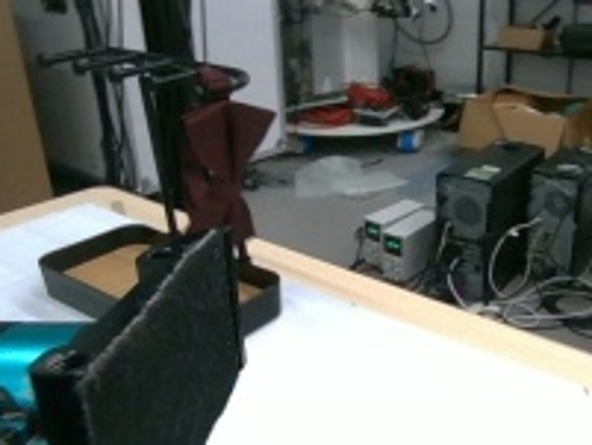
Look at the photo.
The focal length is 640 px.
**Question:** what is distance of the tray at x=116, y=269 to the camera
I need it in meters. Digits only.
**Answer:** 0.602

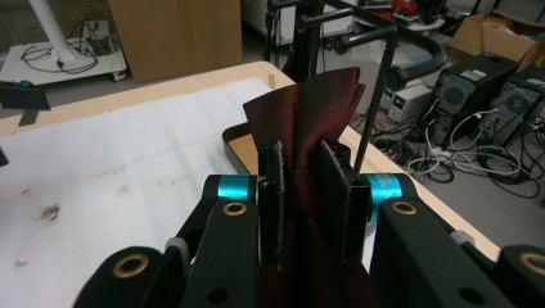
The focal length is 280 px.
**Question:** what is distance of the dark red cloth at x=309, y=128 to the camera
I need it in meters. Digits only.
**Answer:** 0.122

